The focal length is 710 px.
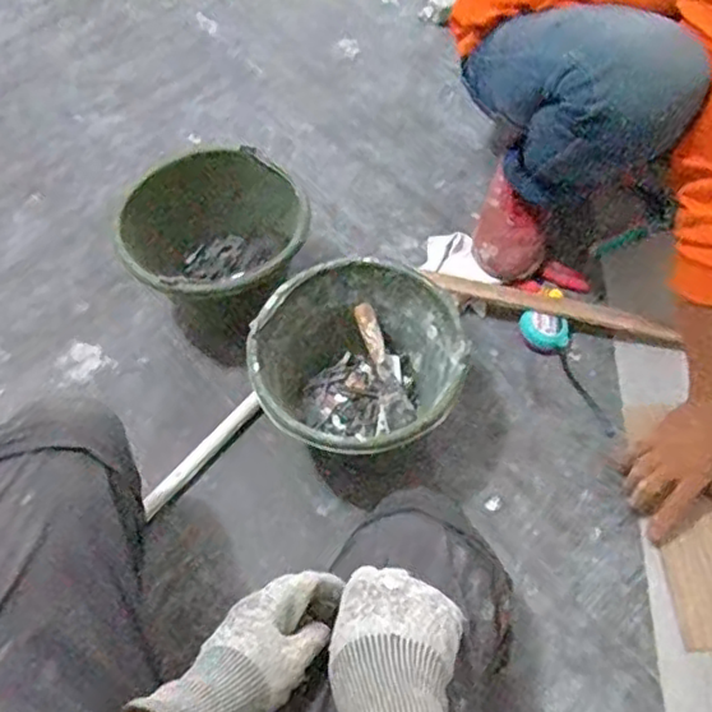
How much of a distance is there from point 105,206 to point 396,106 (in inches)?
22.15

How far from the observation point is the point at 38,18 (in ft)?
5.096

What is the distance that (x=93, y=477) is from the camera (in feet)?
2.065

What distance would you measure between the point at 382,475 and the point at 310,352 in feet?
0.617

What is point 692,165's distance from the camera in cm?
72.4

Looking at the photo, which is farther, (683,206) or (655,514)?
(655,514)

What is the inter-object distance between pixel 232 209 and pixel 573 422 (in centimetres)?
59.3

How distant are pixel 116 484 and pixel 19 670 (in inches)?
6.75

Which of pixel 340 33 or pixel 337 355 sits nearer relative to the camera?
pixel 337 355

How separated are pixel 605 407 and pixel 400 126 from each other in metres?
0.650

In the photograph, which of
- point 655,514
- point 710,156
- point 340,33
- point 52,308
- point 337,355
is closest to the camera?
point 710,156

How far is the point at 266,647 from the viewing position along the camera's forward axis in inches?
20.93

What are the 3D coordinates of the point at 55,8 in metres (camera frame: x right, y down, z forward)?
(-0.663, -0.767, 1.574)

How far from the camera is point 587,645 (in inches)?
32.52

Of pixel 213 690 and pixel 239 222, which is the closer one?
pixel 213 690

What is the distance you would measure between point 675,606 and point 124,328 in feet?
2.811

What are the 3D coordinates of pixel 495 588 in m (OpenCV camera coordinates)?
(0.140, 0.234, 0.717)

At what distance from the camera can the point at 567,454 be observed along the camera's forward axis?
37.10 inches

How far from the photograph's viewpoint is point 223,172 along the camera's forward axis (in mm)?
1074

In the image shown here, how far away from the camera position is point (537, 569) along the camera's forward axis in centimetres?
86.4

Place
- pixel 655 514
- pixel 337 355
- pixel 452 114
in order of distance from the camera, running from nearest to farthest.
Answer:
pixel 655 514
pixel 337 355
pixel 452 114

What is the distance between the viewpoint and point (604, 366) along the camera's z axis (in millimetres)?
996

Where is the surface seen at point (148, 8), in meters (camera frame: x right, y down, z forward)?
(-0.449, -0.753, 1.547)
